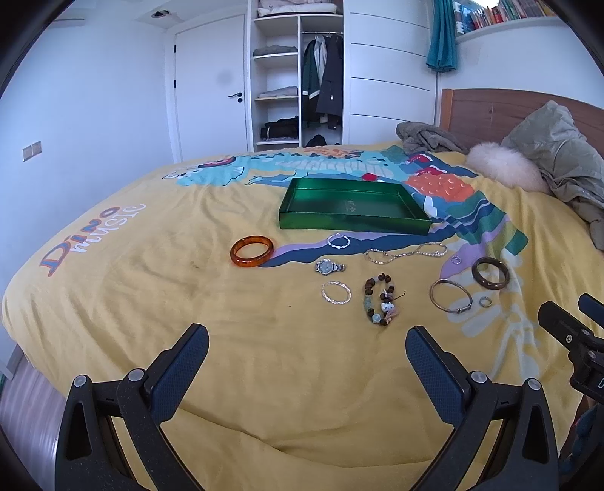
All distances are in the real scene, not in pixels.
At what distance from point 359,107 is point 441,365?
5.932 ft

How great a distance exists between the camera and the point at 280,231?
17.22 inches

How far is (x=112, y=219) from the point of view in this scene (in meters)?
0.523

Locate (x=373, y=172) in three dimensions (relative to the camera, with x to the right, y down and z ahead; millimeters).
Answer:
(236, -299, 761)

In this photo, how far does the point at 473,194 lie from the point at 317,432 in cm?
62.5

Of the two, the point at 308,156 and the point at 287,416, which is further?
the point at 308,156

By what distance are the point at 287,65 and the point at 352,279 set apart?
221.4cm

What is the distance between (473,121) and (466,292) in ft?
3.957

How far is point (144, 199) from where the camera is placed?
64.2cm

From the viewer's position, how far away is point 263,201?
1.791ft

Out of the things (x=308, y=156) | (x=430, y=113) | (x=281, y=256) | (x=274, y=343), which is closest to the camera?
(x=274, y=343)

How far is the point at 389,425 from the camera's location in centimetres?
16.6

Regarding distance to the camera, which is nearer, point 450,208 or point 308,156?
point 450,208

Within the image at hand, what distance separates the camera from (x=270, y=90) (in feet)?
5.911

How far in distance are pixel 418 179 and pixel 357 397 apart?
0.715 m

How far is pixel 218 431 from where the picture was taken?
16.2cm

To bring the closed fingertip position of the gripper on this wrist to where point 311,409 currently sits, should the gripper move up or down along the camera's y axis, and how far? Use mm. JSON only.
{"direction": "down", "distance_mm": 110}

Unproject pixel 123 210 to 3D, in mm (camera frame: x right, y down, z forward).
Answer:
(-601, -152, 574)

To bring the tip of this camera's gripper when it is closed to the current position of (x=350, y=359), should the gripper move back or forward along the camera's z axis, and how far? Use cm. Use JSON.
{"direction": "forward", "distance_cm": 9.8}

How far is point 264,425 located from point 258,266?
0.242 m

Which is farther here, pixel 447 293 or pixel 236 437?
pixel 447 293

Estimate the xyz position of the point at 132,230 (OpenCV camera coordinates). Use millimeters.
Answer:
(-432, -67, 455)

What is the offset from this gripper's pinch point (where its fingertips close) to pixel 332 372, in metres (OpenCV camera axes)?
(0.026, 0.083, 0.087)

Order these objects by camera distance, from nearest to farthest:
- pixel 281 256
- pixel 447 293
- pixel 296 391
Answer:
1. pixel 296 391
2. pixel 447 293
3. pixel 281 256

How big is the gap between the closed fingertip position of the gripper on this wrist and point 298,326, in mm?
144

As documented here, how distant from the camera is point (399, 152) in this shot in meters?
1.002

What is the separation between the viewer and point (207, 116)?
6.461 feet
